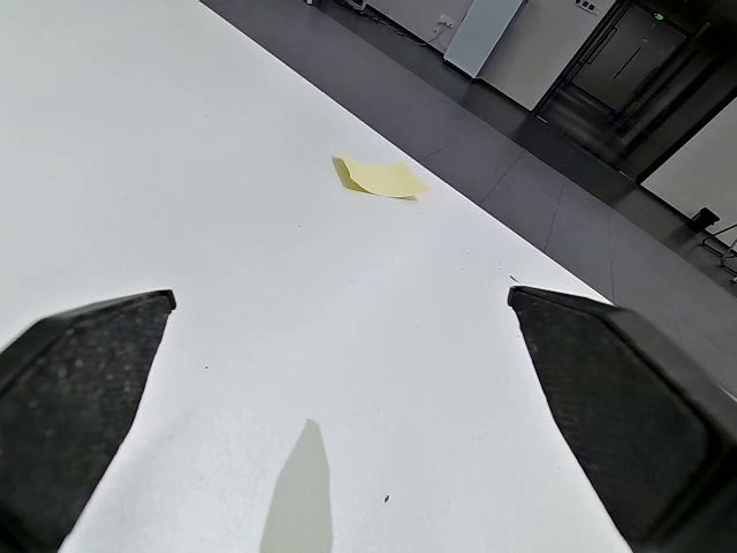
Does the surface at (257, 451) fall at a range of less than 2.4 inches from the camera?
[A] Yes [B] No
[B]
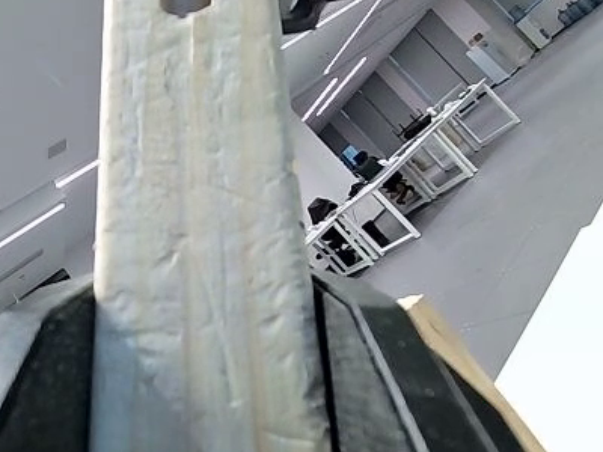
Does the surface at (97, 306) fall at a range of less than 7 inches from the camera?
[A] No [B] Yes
[B]
